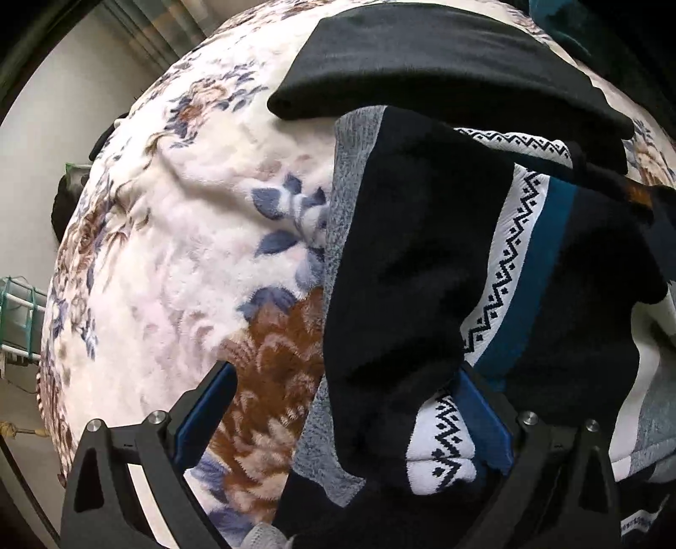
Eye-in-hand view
How far does the spot at pixel x=224, y=285 lie from the point of view of this shot? Answer: Its depth is about 155 mm.
Can you estimate how far the spot at pixel x=456, y=413 is from the spot at pixel x=224, y=286? Answer: Estimated: 147 mm.
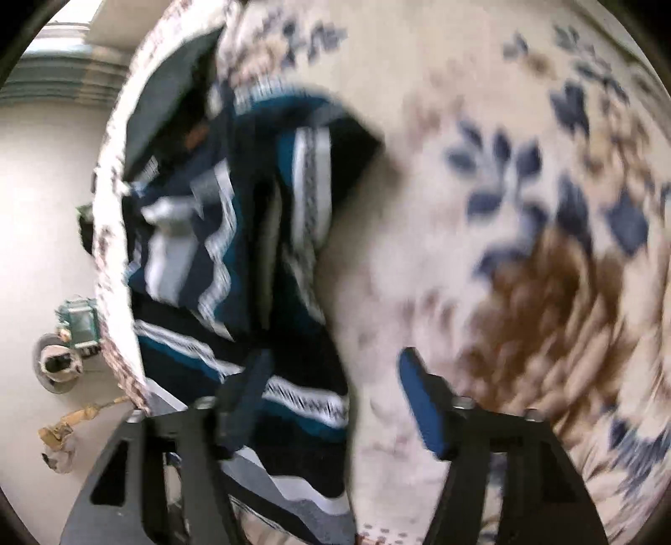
How far does the spot at pixel x=534, y=446 lie from the point of view of this shot? Answer: Its depth is about 49 mm.
Can you estimate how far the spot at pixel x=183, y=90 is from the spot at pixel x=124, y=362? Answer: Estimated: 672 mm.
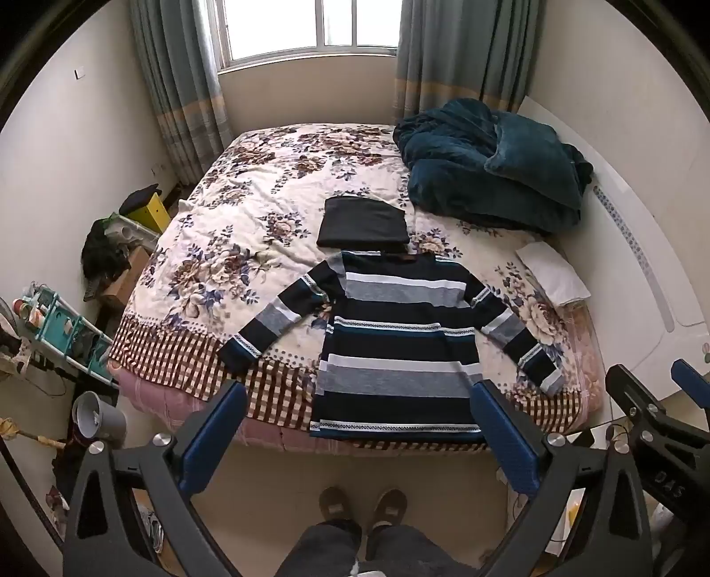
How far does the spot at pixel x=275, y=272 lie from the point of view of this shot? Answer: Its depth is about 843 mm.
Can you estimate how far the spot at pixel x=275, y=272 is from the spot at pixel x=573, y=304? Answer: Estimated: 1041 mm.
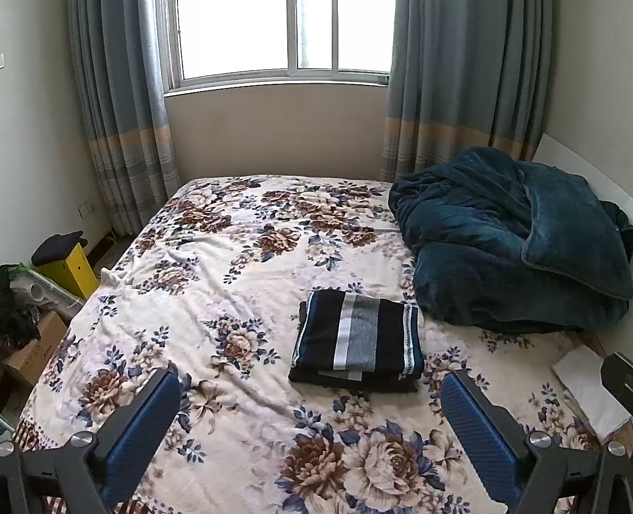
How far does the spot at pixel x=398, y=203 lie from the point of view of this shot? Answer: Its depth is about 1271 mm.
Can you estimate how far the spot at pixel x=315, y=328 is from the spot at pixel x=327, y=469? Answer: Estimated: 368 mm.
